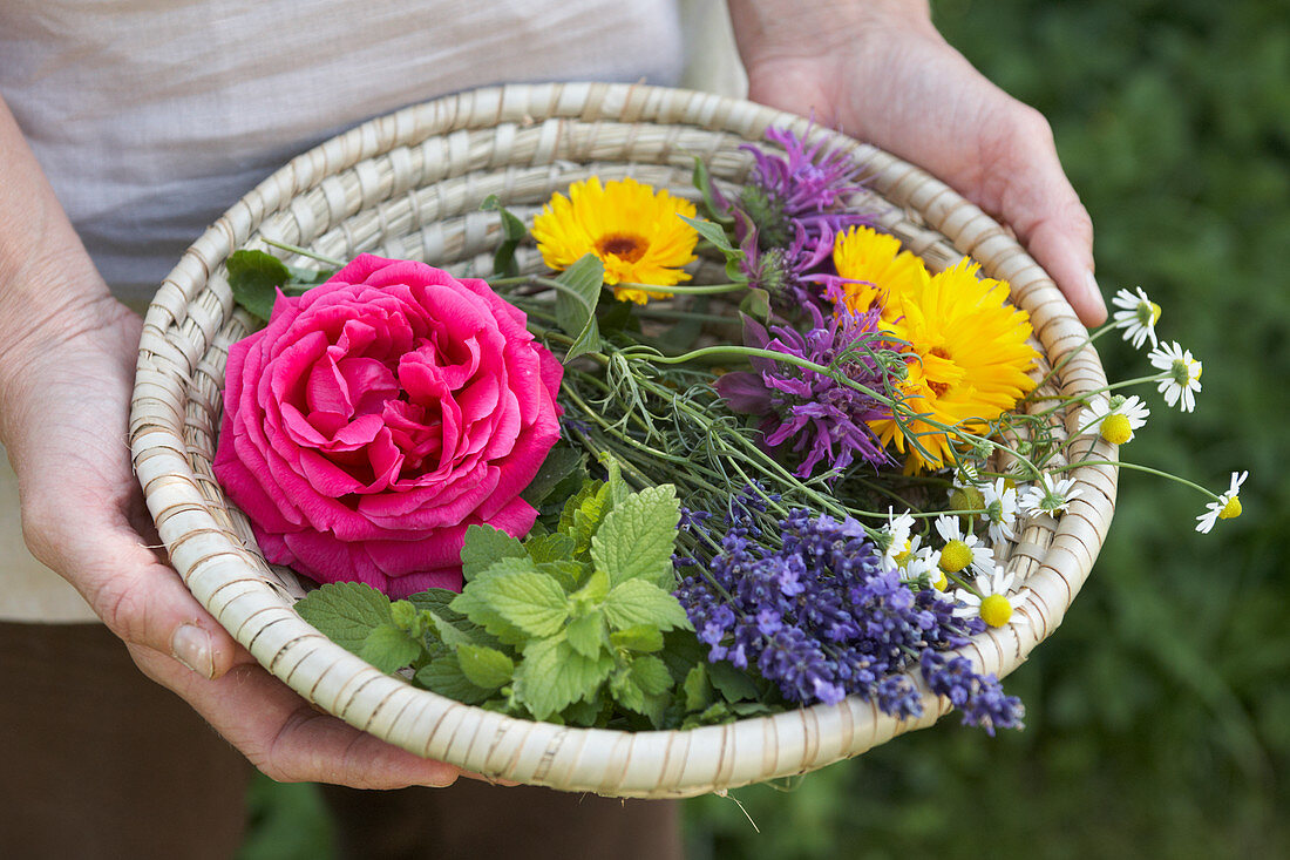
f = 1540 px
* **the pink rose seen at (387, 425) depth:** 45 cm.
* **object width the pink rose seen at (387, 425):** 10 cm.
